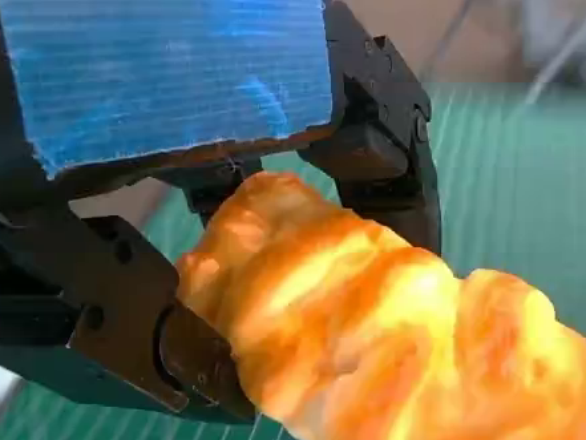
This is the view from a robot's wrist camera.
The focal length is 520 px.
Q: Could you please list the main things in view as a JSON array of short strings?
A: ["black robot gripper", "blue tape-like patch on the gripper", "golden-brown bread", "green striped surface"]
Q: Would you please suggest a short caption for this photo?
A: Robot gripper holding a golden bread roll
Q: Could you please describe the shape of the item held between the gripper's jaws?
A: It is long and rounded, with a bumpy, ridged surface.
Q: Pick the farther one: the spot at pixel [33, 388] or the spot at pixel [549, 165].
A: The spot at pixel [549, 165].
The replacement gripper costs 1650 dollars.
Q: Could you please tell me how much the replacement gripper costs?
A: The replacement gripper costs 1650 dollars.
